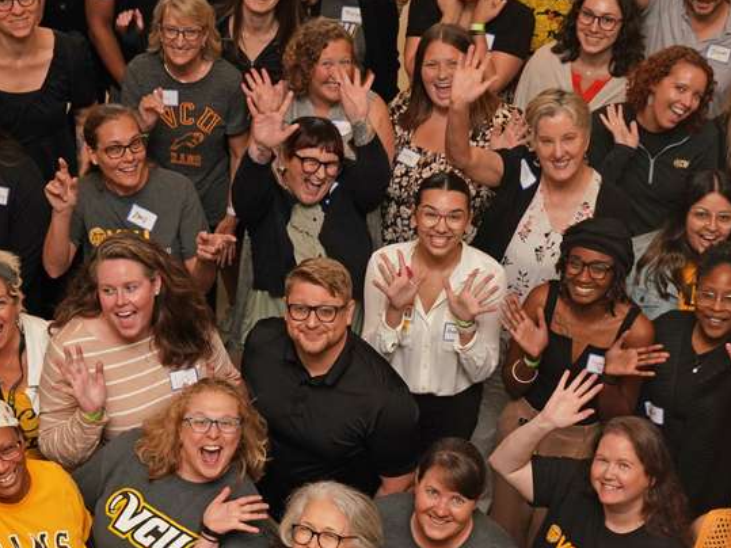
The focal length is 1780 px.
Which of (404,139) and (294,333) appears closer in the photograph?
(294,333)

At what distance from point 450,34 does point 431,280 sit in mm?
1102

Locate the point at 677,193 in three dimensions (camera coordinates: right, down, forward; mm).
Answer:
(1038, -267, 6002)

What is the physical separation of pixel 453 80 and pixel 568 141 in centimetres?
49

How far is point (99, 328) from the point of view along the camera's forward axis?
520 cm

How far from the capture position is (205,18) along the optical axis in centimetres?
612

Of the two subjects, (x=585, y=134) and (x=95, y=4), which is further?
(x=95, y=4)

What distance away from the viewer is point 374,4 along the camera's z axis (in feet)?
22.6

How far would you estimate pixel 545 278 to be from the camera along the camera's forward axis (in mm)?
5763

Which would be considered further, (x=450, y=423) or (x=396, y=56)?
(x=396, y=56)

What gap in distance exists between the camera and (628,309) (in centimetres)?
540

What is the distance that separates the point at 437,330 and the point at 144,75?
158cm

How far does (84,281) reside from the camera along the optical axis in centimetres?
535

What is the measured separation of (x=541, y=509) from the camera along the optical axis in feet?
19.4

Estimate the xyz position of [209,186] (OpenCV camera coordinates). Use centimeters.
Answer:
(-55, -31, 627)

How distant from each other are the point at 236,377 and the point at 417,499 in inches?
32.0

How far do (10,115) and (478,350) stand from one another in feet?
6.43

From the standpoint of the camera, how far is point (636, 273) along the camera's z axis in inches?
222

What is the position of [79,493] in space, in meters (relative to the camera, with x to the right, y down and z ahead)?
(-0.79, 0.60, 4.86)

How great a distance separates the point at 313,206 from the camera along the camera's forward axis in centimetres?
586

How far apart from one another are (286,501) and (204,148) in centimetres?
155
